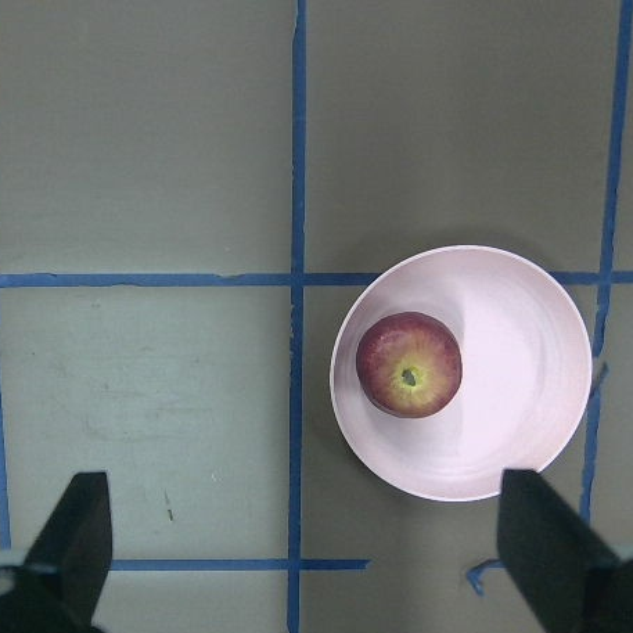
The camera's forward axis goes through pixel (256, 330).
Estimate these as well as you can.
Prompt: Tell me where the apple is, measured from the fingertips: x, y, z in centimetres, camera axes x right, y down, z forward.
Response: 9.2, -1.1, 27.8

